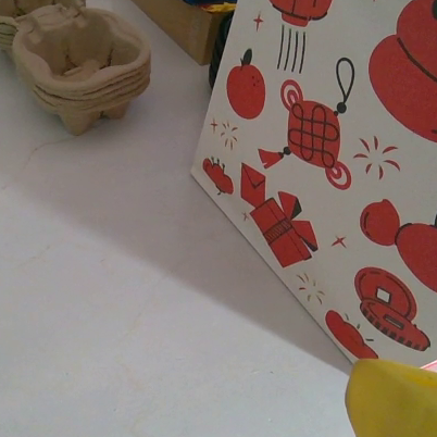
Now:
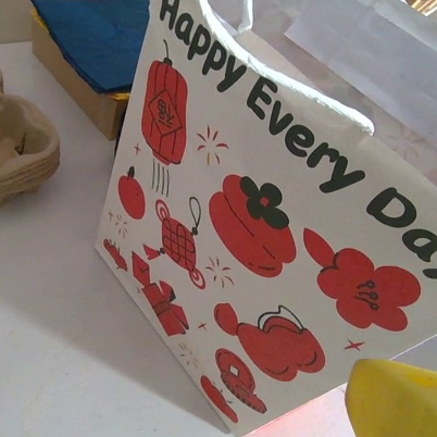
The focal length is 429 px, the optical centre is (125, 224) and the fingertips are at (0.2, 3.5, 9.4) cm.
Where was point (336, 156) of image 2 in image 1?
out of view
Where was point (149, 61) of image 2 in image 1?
out of view
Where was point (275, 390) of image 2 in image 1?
out of view
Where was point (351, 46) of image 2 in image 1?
out of view
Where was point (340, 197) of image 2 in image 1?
out of view
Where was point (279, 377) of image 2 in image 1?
out of view
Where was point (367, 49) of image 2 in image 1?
out of view
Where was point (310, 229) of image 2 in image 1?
out of view
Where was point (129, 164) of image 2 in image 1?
[245, 48]
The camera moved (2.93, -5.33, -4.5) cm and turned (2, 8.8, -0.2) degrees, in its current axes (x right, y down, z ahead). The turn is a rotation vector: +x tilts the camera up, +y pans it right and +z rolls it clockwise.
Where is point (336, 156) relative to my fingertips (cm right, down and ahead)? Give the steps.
Same point in image 1: out of view, so can't triangulate
Estimated depth ≈ 16.9 cm
Right of the camera = (x - centre x) * depth / focal length = (336 - 125) * 16.9 / 429 = 8.3 cm
Down from the camera = (y - centre y) * depth / focal length = (156 - 224) * 16.9 / 429 = -2.7 cm
Offset = (right, down, depth) - fingertips = (8.3, -2.7, 16.9) - (0.2, 3.5, 9.4) = (8.1, -6.2, 7.5) cm
If I closed now, would that point be between the fingertips? no
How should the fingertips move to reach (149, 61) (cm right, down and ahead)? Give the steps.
Same point in image 1: out of view, so can't triangulate
Estimated depth ≈ 24.8 cm
Right of the camera = (x - centre x) * depth / focal length = (149 - 125) * 24.8 / 429 = 1.4 cm
Down from the camera = (y - centre y) * depth / focal length = (61 - 224) * 24.8 / 429 = -9.4 cm
Offset = (right, down, depth) - fingertips = (1.4, -9.4, 24.8) - (0.2, 3.5, 9.4) = (1.2, -12.9, 15.4) cm
If I closed now, would that point be between the fingertips? no
